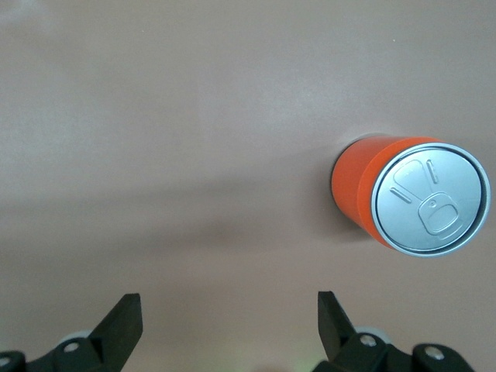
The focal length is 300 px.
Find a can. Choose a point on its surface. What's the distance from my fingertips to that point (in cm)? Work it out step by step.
Where the fingertips would meet: pixel (230, 296), depth ~ 16.4 cm
Can: pixel (415, 191), depth ~ 41.9 cm
Forward = object depth - fingertip depth = 41.9 - 16.4 = 25.5 cm
Right of the fingertips ~ 24.4 cm
Down from the fingertips ~ -5.3 cm
Distance = sqrt(forward**2 + right**2 + down**2) = sqrt(25.5**2 + 24.4**2 + (-5.3)**2) = 35.7 cm
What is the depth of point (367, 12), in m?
0.567
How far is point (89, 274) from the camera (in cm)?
67.9
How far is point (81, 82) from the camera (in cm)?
60.5
